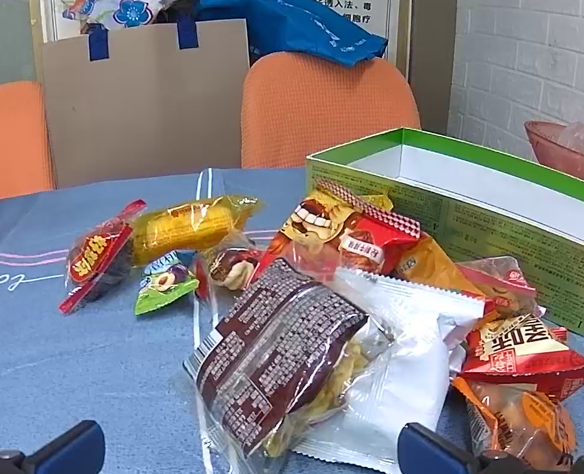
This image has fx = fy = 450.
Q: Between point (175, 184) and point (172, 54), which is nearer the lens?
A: point (175, 184)
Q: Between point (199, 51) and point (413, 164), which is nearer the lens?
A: point (413, 164)
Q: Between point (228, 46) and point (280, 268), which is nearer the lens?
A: point (280, 268)
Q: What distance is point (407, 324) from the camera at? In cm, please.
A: ~20.0 cm
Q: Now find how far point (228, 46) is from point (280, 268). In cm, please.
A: ~75.1 cm
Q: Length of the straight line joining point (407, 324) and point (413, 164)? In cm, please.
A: ~39.2 cm
